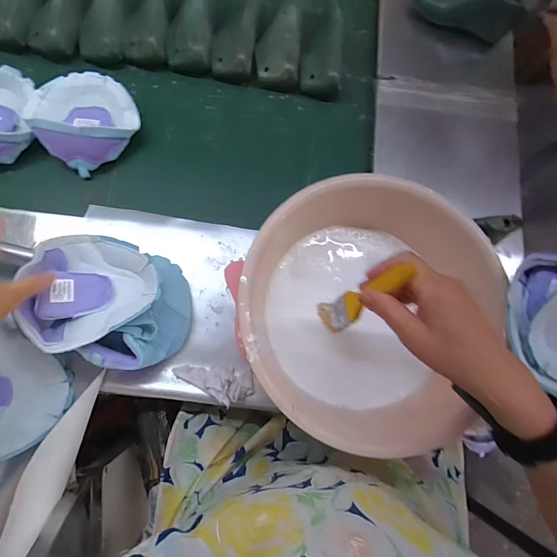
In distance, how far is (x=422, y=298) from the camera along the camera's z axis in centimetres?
30.2

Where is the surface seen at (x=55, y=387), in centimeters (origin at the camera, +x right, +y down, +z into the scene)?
(-28.5, 14.0, 44.6)

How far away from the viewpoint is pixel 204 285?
507 mm

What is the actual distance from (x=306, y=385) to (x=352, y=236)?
0.218 metres

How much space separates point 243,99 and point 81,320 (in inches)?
17.94

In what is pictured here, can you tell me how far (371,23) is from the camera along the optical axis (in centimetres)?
65.3

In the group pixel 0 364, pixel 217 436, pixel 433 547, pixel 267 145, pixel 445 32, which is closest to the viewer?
pixel 433 547

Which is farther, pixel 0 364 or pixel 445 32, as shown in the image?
pixel 445 32

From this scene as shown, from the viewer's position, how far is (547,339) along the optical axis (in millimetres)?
396

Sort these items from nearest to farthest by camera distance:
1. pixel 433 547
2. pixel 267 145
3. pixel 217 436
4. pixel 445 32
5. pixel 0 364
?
pixel 433 547 < pixel 0 364 < pixel 217 436 < pixel 267 145 < pixel 445 32

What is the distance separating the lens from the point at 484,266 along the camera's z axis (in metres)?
0.422

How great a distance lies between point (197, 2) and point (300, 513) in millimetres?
720

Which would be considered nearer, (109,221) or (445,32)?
(109,221)

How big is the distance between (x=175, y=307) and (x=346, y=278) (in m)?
0.238

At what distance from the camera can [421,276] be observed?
30.4 cm

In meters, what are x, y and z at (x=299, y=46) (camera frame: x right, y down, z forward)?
(0.035, -0.395, 0.597)

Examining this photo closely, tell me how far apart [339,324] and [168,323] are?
0.223m

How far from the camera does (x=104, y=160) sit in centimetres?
54.3

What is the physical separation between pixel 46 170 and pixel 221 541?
0.571 meters

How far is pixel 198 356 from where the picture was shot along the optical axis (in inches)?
19.11

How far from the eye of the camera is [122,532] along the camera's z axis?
531mm

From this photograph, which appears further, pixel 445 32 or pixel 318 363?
pixel 445 32

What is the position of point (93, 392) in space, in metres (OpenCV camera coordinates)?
(-0.233, 0.142, 0.438)
